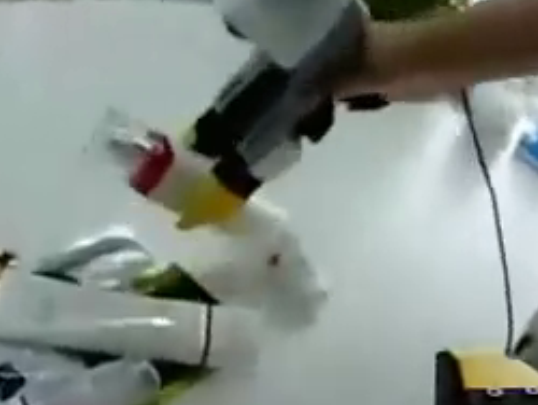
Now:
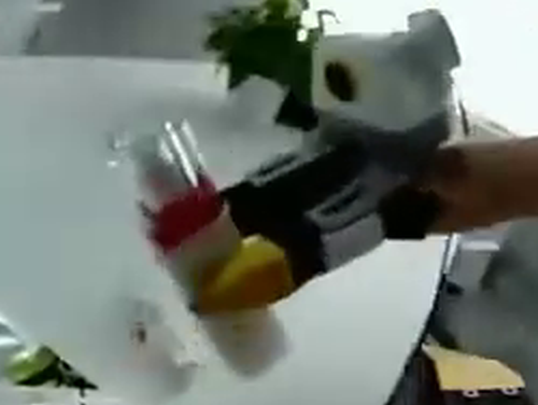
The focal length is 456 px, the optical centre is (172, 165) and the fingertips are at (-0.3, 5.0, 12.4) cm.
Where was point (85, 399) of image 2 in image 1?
[210, 318]
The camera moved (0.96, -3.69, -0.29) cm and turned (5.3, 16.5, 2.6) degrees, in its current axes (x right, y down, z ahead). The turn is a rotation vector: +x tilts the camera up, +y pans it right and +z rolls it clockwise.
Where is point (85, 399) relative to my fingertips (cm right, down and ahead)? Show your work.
In image 1: (210, 318)
Lens distortion: too large to triangulate
Depth by eye ≈ 28.9 cm
Right of the camera ≈ -6.2 cm
Down from the camera ≈ 16.6 cm
Offset = (right, down, depth) - fingertips = (-6.2, 16.6, 28.9) - (-0.3, 5.0, 12.4) = (-5.9, 11.6, 16.5) cm
Would the fingertips close on that exact spot? no
